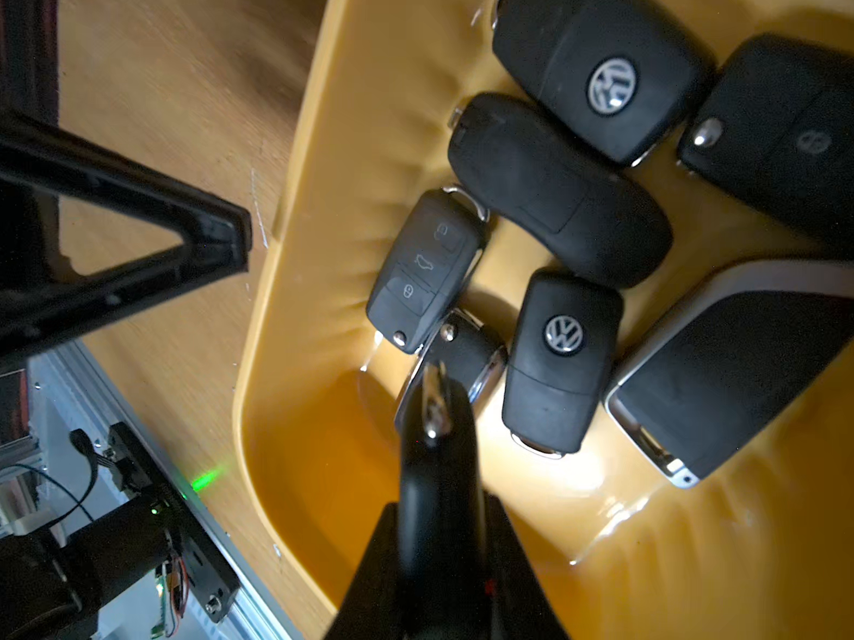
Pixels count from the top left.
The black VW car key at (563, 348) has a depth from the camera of 12.3 cm.
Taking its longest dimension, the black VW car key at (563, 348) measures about 6.2 cm.
